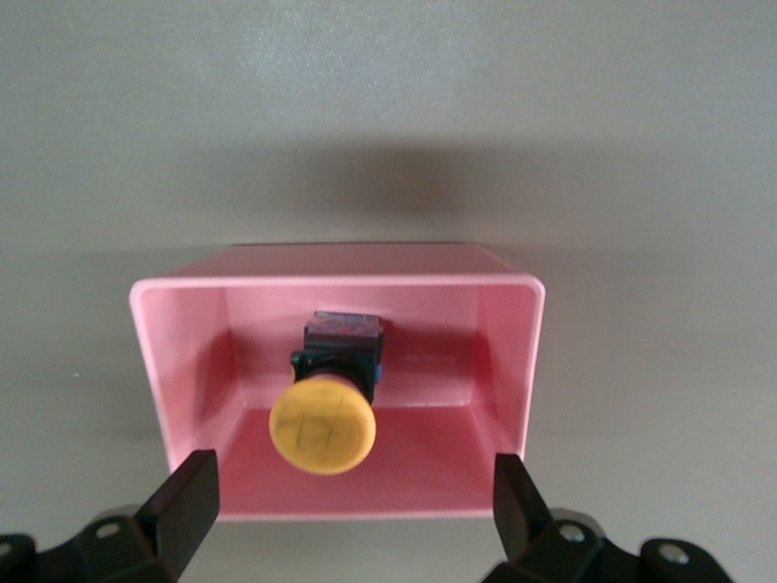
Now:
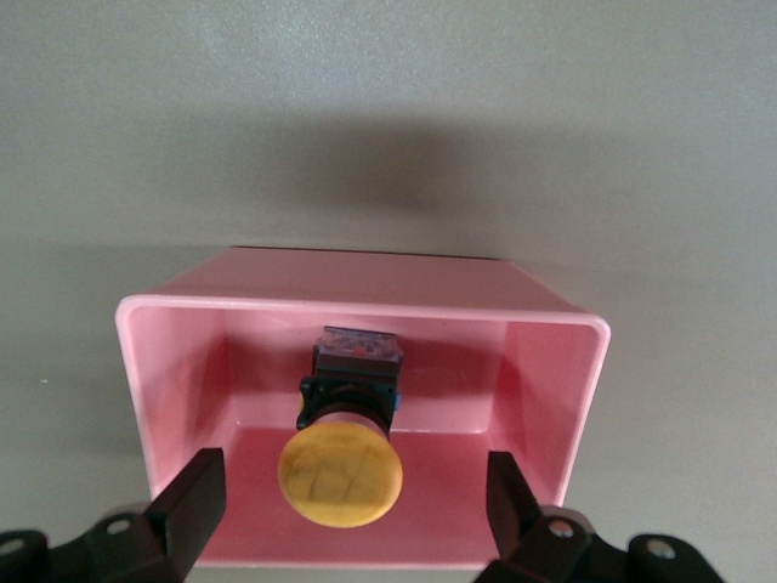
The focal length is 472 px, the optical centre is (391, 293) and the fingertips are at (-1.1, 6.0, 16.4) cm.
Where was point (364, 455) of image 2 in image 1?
[339, 405]
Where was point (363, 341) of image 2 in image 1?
[348, 322]
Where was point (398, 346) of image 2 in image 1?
[379, 325]
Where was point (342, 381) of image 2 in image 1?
[327, 353]
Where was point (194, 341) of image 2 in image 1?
[200, 325]
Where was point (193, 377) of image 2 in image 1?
[200, 357]
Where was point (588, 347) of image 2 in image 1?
[528, 306]
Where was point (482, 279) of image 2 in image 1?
[444, 257]
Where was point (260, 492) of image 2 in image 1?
[265, 459]
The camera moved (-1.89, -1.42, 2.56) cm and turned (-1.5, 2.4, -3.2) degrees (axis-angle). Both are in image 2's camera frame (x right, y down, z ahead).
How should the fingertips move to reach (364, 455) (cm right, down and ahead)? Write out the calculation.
Same point in image 1: (339, 405)
Lens distortion: small
With the camera's turn undone = (339, 405) rotated by (1.5, -2.4, 3.2) degrees = (313, 389)
Disparity in y = 389 − 455 = -66 px
Pixels from centre = 389 − 293 = 96 px
Depth = (focal length × move down − pixels from centre × move ahead) ÷ disparity = (472 × (-1.42) − 96 × 2.56) ÷ (-66) = (-670.24 − 245.76) ÷ (-66) = -916 ÷ (-66) = 13.9 cm
Right of the camera = (x − centre x) × depth ÷ focal length = (364 − 391) × 13.9 ÷ 472 = -0.8 cm
Down from the camera = (y − centre y) × depth ÷ focal length = (455 − 293) × 13.9 ÷ 472 = 4.8 cm
Offset = (right, down, depth) − fingertips = (-0.8, 4.8, 13.9) − (-1.1, 6.0, 16.4) = (0.3, -1.2, -2.5) cm
If I closed now, would that point be between the fingertips? maybe
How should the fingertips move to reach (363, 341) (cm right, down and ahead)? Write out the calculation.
Same point in image 1: (348, 322)
Lens distortion: small
With the camera's turn undone = (348, 322) rotated by (1.5, -2.4, 3.2) degrees = (327, 307)
Disparity in x = 327 − 363 = -36 px
Pixels from centre = 327 − 391 = -64 px
Depth = (focal length × move right − pixels from centre × move ahead) ÷ disparity = (472 × (-1.89) − (-64) × 2.56) ÷ (-36) = (-892.08 − (-163.84)) ÷ (-36) = -728.24 ÷ (-36) = 20.2 cm
Right of the camera = (x − centre x) × depth ÷ focal length = (363 − 391) × 20.2 ÷ 472 = -1.2 cm
Down from the camera = (y − centre y) × depth ÷ focal length = (341 − 293) × 20.2 ÷ 472 = 2.1 cm
Offset = (right, down, depth) − fingertips = (-1.2, 2.1, 20.2) − (-1.1, 6.0, 16.4) = (-0.1, -3.9, 3.8) cm
If I closed now, would that point be between the fingertips? no
